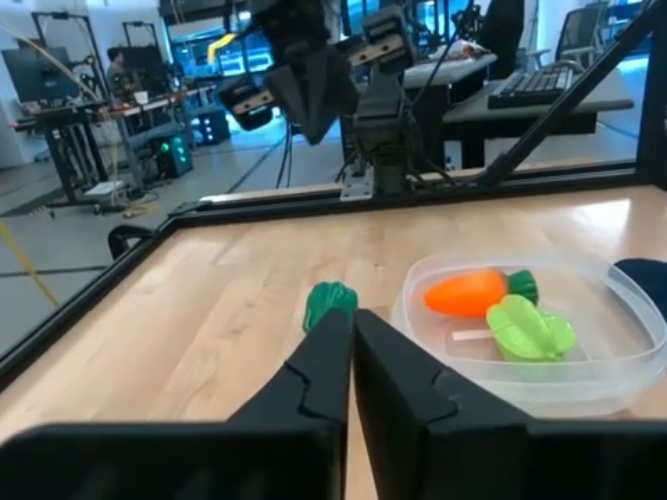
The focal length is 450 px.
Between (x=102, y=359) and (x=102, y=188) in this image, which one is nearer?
(x=102, y=359)

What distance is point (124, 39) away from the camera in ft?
15.236

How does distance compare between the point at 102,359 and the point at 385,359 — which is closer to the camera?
the point at 385,359

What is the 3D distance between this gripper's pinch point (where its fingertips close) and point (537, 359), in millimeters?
243

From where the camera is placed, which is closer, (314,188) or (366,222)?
(366,222)

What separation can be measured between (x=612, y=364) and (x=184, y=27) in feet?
17.321

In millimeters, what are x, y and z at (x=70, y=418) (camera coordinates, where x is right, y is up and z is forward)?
(-213, -136, 349)

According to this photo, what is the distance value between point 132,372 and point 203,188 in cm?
358.1

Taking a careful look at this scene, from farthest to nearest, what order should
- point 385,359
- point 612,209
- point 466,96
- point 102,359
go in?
point 466,96, point 612,209, point 102,359, point 385,359

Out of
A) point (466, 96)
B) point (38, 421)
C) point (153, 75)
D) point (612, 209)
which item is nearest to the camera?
point (38, 421)

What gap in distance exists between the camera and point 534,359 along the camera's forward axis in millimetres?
307

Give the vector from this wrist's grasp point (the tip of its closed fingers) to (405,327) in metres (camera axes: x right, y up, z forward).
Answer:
(0.056, -0.046, 0.278)

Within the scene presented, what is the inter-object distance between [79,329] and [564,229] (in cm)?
56.4

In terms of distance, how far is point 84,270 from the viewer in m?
2.828

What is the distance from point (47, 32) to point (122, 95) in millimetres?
1130

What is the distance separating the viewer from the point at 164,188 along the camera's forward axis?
4.029 meters

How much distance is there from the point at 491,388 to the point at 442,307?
0.357ft

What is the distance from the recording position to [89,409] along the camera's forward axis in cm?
35.7

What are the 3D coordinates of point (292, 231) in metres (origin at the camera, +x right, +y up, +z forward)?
(-0.061, 0.028, 0.661)

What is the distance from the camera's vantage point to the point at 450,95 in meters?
1.099

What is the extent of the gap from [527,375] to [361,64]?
289 mm

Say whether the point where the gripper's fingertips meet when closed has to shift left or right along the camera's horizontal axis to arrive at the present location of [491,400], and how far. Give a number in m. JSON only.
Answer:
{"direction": "right", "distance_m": 0.018}

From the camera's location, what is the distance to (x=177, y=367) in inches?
15.48

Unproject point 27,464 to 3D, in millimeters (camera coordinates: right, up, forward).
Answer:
(-25, -17, 35)

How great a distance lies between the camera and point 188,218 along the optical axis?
0.739 meters

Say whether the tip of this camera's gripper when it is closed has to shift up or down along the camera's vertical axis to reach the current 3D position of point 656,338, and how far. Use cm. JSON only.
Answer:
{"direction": "down", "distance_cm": 4.1}

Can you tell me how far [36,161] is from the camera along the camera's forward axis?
5.486 metres
